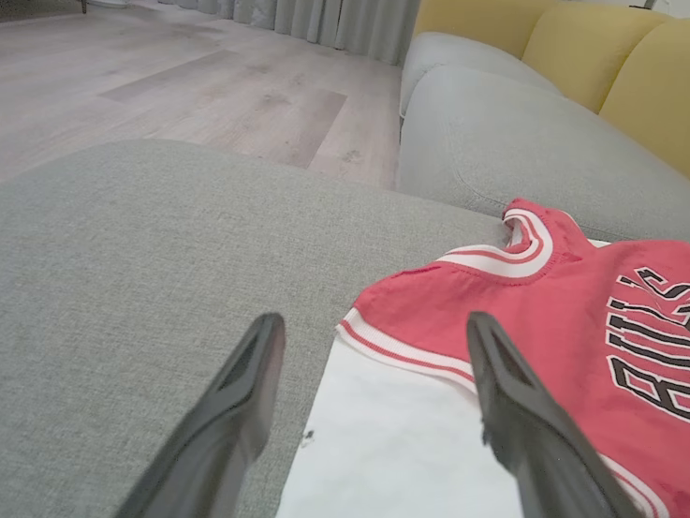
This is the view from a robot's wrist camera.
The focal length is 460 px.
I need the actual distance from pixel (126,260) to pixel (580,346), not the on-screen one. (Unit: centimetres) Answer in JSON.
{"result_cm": 25.0}
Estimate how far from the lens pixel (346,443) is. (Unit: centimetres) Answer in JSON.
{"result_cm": 17.3}
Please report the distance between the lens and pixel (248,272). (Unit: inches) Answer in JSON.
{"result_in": 10.2}
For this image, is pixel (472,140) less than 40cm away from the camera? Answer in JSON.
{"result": false}
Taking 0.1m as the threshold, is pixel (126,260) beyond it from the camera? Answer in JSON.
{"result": true}
